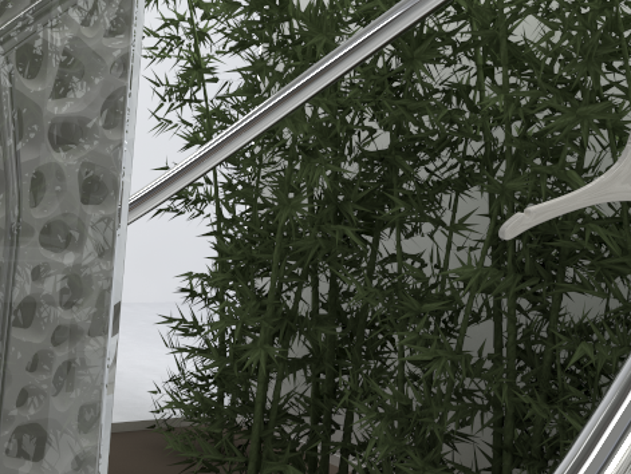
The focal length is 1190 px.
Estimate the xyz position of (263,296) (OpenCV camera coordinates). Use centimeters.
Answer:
(-20, 22, 443)

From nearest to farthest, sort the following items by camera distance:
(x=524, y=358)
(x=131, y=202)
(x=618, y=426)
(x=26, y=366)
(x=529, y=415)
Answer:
1. (x=618, y=426)
2. (x=26, y=366)
3. (x=131, y=202)
4. (x=529, y=415)
5. (x=524, y=358)

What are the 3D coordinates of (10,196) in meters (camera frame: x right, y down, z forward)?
(-0.40, -0.05, 1.53)

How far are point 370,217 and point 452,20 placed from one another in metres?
0.83

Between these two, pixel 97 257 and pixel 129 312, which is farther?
pixel 129 312

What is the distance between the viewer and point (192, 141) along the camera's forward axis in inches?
232

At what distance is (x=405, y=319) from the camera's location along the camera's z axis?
4198mm

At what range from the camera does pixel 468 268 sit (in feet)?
12.7

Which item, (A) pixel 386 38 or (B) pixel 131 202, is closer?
(A) pixel 386 38

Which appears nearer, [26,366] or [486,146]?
[26,366]

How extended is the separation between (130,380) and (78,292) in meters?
5.30

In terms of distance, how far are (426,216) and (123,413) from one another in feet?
8.03

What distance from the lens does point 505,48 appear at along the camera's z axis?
3.94 meters

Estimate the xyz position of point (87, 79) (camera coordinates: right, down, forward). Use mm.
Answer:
(-309, -214, 1587)

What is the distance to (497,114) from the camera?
4.24 meters

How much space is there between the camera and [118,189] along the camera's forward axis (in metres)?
1.64

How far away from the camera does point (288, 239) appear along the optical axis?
14.5 feet

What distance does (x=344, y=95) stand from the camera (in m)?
4.55

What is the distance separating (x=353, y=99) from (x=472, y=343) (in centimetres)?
129

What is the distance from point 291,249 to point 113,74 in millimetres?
3080

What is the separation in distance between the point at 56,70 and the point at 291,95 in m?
1.13

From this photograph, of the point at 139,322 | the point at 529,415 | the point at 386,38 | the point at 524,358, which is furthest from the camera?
the point at 139,322

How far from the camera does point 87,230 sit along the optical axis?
1.61 metres
